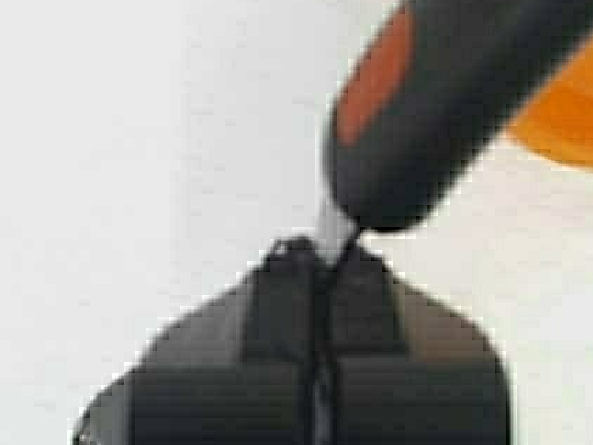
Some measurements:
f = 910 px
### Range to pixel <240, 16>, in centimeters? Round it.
46

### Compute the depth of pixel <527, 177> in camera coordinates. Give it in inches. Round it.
18

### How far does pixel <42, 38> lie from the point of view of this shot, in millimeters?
485

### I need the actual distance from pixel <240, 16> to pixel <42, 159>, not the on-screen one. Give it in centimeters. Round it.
13

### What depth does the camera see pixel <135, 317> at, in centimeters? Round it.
45

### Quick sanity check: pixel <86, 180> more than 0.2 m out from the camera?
Yes.

